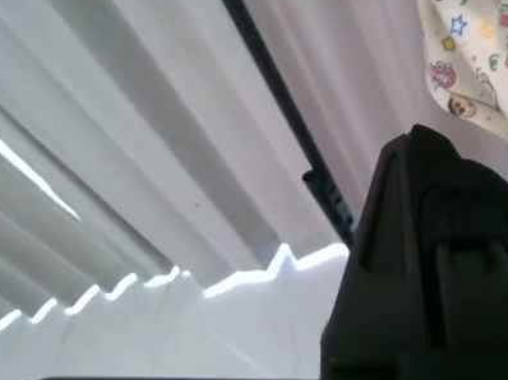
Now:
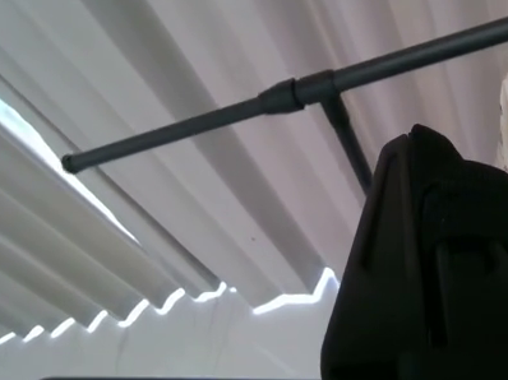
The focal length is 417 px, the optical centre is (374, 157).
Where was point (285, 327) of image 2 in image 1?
[238, 306]
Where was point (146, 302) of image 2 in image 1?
[96, 288]
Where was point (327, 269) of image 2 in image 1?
[283, 245]
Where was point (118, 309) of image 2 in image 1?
[65, 295]
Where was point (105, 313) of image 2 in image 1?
[54, 301]
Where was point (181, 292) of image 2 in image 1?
[133, 277]
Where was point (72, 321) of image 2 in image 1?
[18, 313]
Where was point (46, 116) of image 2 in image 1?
out of view
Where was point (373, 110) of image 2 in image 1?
[317, 50]
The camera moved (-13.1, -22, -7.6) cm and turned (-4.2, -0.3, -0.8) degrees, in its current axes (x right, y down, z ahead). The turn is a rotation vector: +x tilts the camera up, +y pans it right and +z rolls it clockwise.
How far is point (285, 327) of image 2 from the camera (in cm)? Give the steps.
In image 1: (238, 306)
Lens distortion: small
With the camera's turn undone = (238, 306) rotated by (4.2, 0.3, 0.8) degrees = (242, 270)
Disparity in y = 270 - 327 = -57 px
Pixels from centre = 270 - 157 = 113 px
Depth = (focal length * move down - pixels from centre * move ahead) / disparity = (417 * (-22) - 113 * (-7.6)) / (-57) = (-9174 - (-858.8)) / (-57) = -8315.2 / (-57) = 145.9 cm
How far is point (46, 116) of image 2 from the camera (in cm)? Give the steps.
In image 1: out of view, so can't triangulate
Depth ≈ 106.4 cm
